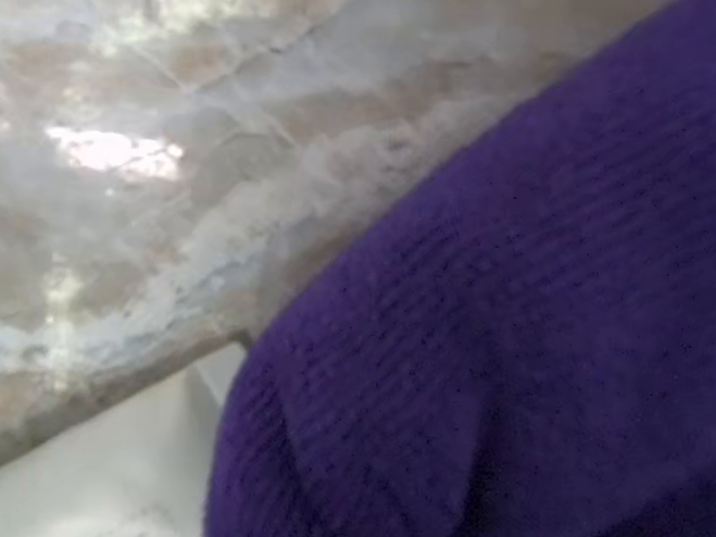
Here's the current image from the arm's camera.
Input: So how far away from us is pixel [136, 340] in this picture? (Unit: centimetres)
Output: 10.1cm
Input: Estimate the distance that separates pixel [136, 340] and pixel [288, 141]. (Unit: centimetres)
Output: 3.5cm
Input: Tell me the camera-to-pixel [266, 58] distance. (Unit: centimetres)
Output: 7.9cm
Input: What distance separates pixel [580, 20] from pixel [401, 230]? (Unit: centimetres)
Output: 2.9cm
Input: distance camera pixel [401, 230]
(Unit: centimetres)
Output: 8.2cm
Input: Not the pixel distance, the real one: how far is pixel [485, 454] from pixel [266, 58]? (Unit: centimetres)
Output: 4.9cm
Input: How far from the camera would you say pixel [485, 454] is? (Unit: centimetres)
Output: 8.9cm
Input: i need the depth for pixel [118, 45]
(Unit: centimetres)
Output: 7.8cm
